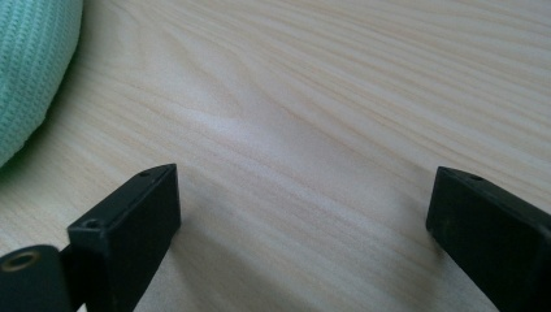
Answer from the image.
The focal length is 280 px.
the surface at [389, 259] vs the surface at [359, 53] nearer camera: the surface at [389, 259]
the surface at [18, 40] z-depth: 0.105 m
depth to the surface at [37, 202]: 0.104 m
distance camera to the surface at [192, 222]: 0.100 m
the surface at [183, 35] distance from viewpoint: 0.144 m
